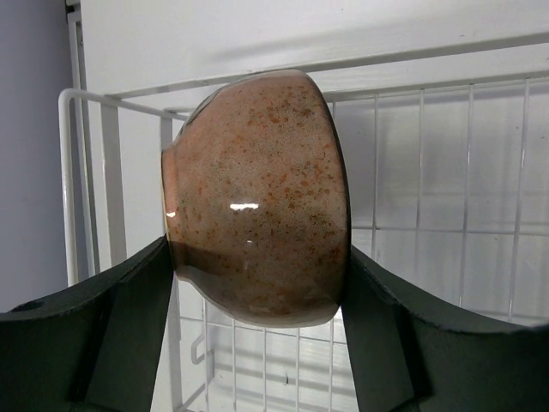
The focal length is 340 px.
From the viewpoint of this photo, point column 146, row 369 is 0.110 m away.
From the viewpoint of this photo, point column 530, row 295 is 0.231 m away.
From the viewpoint of this photo, point column 373, row 330 is 0.098 m away.
From the viewpoint of this photo, point column 189, row 192 is 0.122 m away.
From the viewpoint of this photo, point column 155, row 300 is 0.117 m away.
From the viewpoint of this photo, point column 118, row 233 is 0.224 m away.
